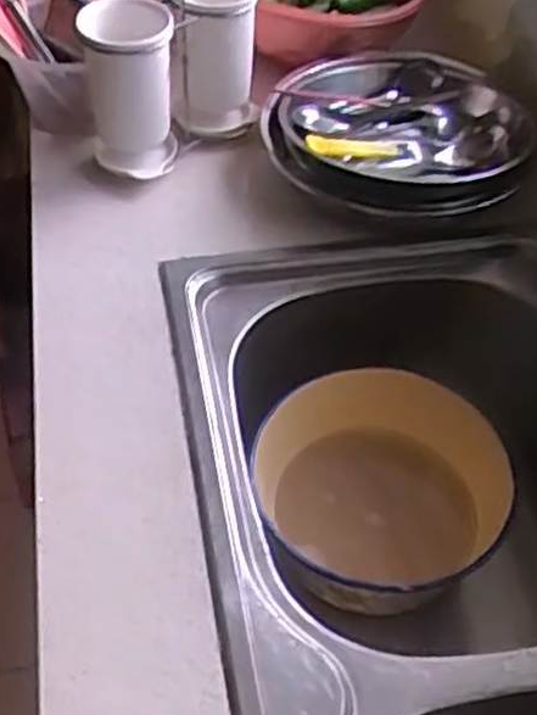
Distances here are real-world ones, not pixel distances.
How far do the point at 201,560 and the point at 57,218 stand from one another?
417 millimetres

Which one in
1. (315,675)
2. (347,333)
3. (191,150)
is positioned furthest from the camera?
(191,150)

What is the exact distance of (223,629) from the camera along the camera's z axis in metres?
0.58

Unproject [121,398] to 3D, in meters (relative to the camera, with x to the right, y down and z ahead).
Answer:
(-0.119, 0.034, 0.717)

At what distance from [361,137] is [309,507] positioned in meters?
0.37

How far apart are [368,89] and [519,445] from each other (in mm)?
419

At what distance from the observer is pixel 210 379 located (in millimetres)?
742

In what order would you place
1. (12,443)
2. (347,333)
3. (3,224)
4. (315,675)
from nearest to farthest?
(315,675), (347,333), (12,443), (3,224)

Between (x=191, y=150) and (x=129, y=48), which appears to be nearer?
(x=129, y=48)

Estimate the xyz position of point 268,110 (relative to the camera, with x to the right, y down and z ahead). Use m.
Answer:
(0.000, -0.254, 0.921)

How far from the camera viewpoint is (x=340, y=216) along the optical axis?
842mm

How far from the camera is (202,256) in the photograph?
0.83 metres

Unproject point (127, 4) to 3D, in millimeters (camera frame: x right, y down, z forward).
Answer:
(-136, -339, 861)

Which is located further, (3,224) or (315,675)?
(3,224)

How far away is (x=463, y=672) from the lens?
584mm

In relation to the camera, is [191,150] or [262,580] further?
[191,150]

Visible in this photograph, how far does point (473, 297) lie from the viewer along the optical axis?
2.638 feet

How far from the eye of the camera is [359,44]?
97.1 centimetres

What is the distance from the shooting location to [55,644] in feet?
1.89

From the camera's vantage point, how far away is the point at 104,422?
70.3cm

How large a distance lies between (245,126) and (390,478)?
1.297 ft

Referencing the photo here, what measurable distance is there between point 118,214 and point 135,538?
370 mm

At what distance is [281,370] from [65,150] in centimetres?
35.0
